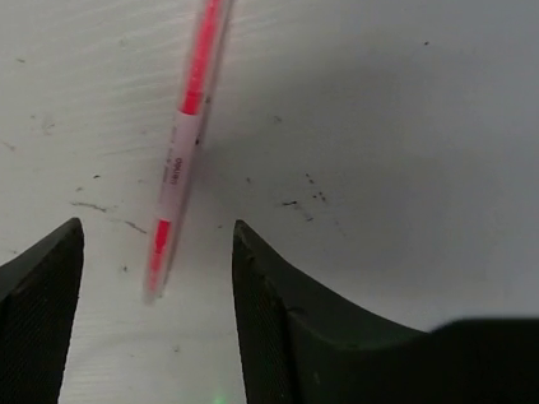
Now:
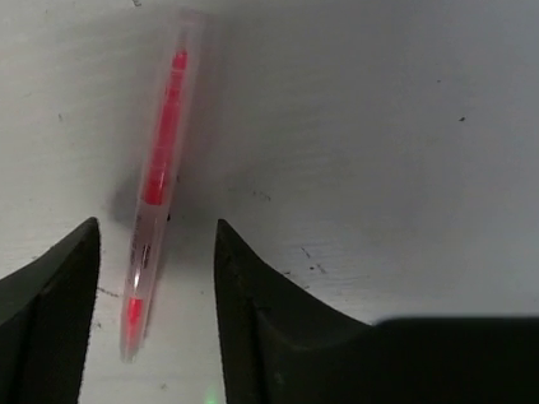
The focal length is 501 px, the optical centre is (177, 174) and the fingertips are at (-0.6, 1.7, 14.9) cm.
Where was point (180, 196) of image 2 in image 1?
[209, 118]
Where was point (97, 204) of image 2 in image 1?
[138, 128]
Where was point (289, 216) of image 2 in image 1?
[296, 140]
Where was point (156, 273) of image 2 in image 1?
[182, 203]
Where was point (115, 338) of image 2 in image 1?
[138, 284]
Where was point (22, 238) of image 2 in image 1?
[71, 167]
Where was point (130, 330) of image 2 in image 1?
[154, 273]
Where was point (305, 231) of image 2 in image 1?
[308, 155]
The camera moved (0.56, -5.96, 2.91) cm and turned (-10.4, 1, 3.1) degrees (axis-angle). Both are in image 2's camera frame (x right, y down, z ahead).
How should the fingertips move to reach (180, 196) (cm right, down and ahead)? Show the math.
Match in image 1: (209, 118)
Lens distortion: small
With the camera's turn undone = (209, 118) rotated by (10.4, -1, -3.1) degrees = (196, 22)
Shift in y = 22 - 196 = -174 px
Pixels from centre = 22 - 174 = -152 px
Depth = (focal length * move down - pixels from centre * move ahead) / shift = (501 * (-5.96) - (-152) * 2.91) / (-174) = (-2985.96 - (-442.32)) / (-174) = -2543.64 / (-174) = 14.6 cm
Right of the camera = (x - centre x) * depth / focal length = (180 - 177) * 14.6 / 501 = 0.1 cm
Down from the camera = (y - centre y) * depth / focal length = (196 - 174) * 14.6 / 501 = 0.6 cm
Offset = (right, down, depth) - fingertips = (0.1, 0.6, 14.6) - (-0.6, 1.7, 14.9) = (0.7, -1.1, -0.3) cm
Between the fingers? maybe
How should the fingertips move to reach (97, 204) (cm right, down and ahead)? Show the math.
Match in image 1: (138, 128)
Lens distortion: small
With the camera's turn undone = (138, 128) rotated by (10.4, -1, -3.1) degrees = (123, 36)
Shift in y = 36 - 204 = -168 px
Pixels from centre = 36 - 174 = -138 px
Depth = (focal length * move down - pixels from centre * move ahead) / shift = (501 * (-5.96) - (-138) * 2.91) / (-168) = (-2985.96 - (-401.58)) / (-168) = -2584.38 / (-168) = 15.4 cm
Right of the camera = (x - centre x) * depth / focal length = (97 - 177) * 15.4 / 501 = -2.5 cm
Down from the camera = (y - centre y) * depth / focal length = (204 - 174) * 15.4 / 501 = 0.9 cm
Offset = (right, down, depth) - fingertips = (-2.5, 0.9, 15.4) - (-0.6, 1.7, 14.9) = (-1.9, -0.8, 0.5) cm
Between the fingers? maybe
